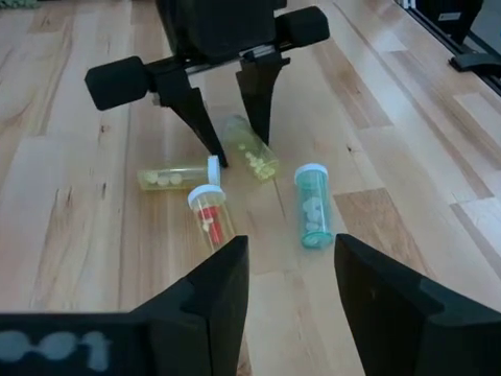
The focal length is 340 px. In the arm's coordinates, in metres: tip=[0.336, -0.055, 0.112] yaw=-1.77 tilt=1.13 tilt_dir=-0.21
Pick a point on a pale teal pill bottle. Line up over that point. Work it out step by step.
Pale teal pill bottle: pixel (311, 177)
Spot straight below the gripper: (278, 367)
Gap right in the picture ≈ 0.028 m
Gap up in the picture ≈ 0.126 m
Picture right, in the arm's axes = (cos(yaw), sin(yaw)) = (cos(-1.77), sin(-1.77)) = (-0.198, -0.980)
Picture up, in the arm's axes = (-sin(yaw), cos(yaw)) = (0.980, -0.198)
Move = gap right × picture right + gap up × picture up = 0.028 × (-0.198, -0.980) + 0.126 × (0.980, -0.198) = (0.118, -0.052) m
New position = tip + move = (0.336, -0.055) + (0.118, -0.052) = (0.454, -0.107) m
Distance to move = √(0.118² + (-0.052)²) = 0.129 m
Lined up to begin with (within 0.02 m)? 0.129 ≥ 0.02, so no
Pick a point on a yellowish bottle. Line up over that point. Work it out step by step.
Yellowish bottle: pixel (186, 175)
Spot straight below the gripper: (278, 367)
Gap right in the picture ≈ -0.071 m
Gap up in the picture ≈ 0.138 m
Picture right, in the arm's axes = (cos(yaw), sin(yaw)) = (cos(-1.77), sin(-1.77)) = (-0.198, -0.980)
Picture up, in the arm's axes = (-sin(yaw), cos(yaw)) = (0.980, -0.198)
Move = gap right × picture right + gap up × picture up = -0.071 × (-0.198, -0.980) + 0.138 × (0.980, -0.198) = (0.149, 0.042) m
New position = tip + move = (0.336, -0.055) + (0.149, 0.042) = (0.485, -0.013) m
Distance to move = √(0.149² + 0.042²) = 0.155 m
Lined up to begin with (within 0.02 m)? 0.155 ≥ 0.02, so no
